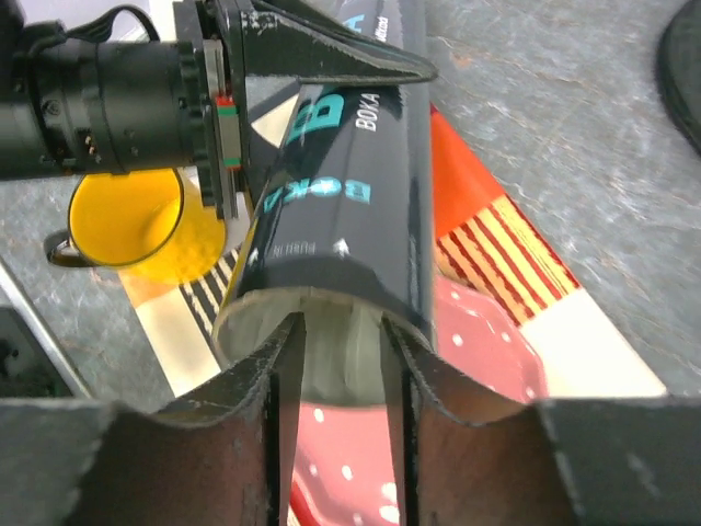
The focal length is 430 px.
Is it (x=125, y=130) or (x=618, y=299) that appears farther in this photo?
(x=618, y=299)

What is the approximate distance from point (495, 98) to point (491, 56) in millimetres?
43

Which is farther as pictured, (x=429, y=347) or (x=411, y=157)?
(x=411, y=157)

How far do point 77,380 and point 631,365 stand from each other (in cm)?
44.2

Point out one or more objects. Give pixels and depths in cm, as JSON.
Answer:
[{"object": "dark tube", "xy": [334, 186], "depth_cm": 13.6}]

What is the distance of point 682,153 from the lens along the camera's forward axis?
1.134 ft

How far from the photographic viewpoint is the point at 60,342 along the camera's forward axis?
373 mm

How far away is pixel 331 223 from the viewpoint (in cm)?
12.6

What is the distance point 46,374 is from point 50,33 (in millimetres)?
303

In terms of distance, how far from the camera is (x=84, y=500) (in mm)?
30

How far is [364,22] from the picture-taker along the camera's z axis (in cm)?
22.6

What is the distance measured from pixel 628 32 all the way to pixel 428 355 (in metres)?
0.42

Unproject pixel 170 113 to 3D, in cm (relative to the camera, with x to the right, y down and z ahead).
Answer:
(-7.6, -6.4, 18.1)

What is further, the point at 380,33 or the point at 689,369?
the point at 689,369

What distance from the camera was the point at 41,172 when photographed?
18.2 cm

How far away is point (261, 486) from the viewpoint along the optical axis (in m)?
0.07

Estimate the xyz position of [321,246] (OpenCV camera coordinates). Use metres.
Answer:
(-0.008, -0.005, 0.120)

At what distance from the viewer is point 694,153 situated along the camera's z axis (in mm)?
345
